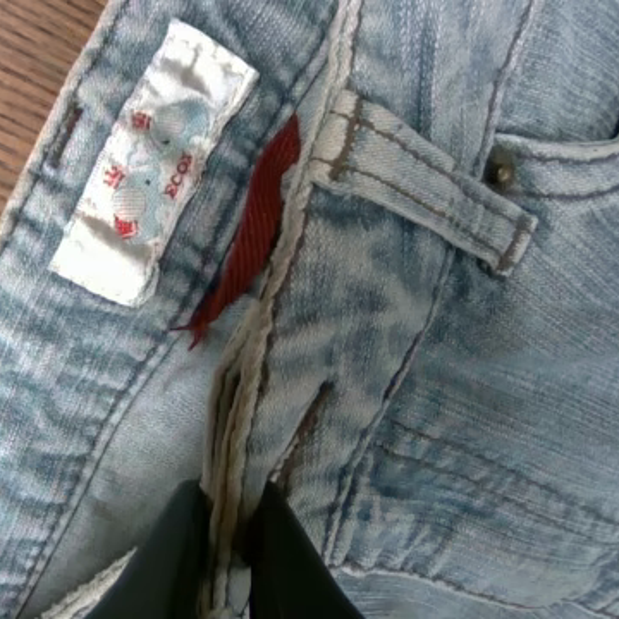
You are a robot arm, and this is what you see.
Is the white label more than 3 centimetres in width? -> nope
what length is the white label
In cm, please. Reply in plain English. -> Around 5.3 centimetres, longest side.
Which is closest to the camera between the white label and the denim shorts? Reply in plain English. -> The white label, I think.
